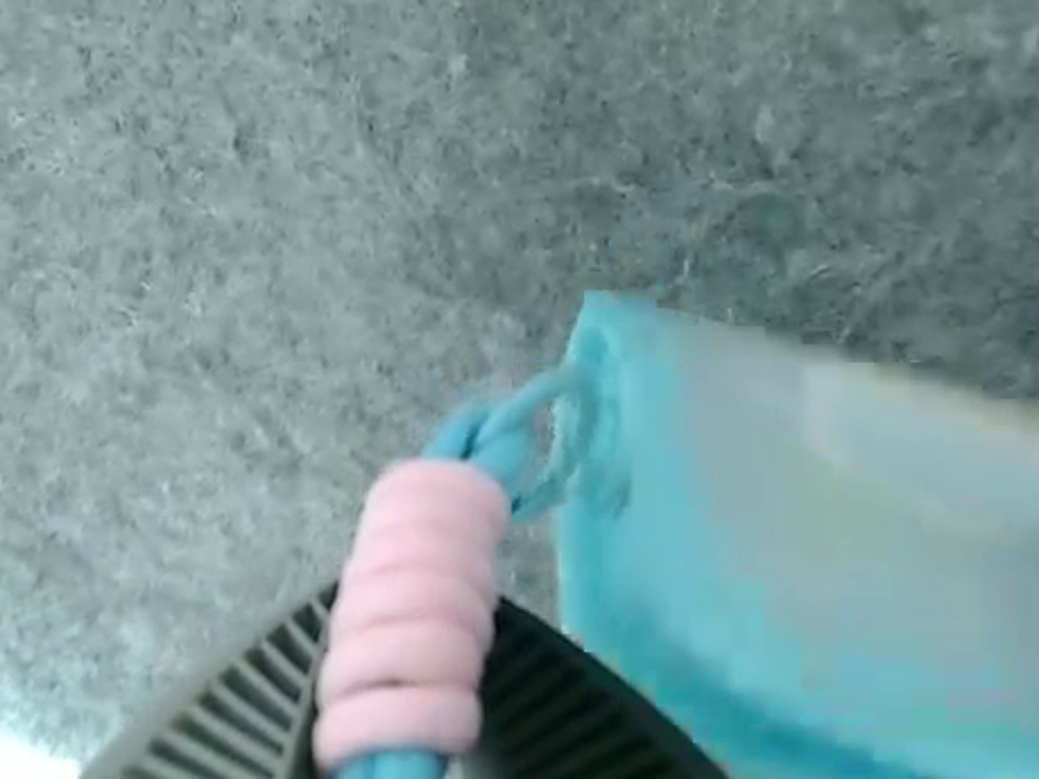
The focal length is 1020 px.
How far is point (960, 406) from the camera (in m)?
0.22
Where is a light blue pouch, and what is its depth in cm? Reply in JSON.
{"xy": [845, 517], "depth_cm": 20.0}
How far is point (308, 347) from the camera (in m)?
0.25
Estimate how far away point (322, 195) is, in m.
0.25
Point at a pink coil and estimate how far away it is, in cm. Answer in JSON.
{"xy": [413, 623], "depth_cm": 10.4}
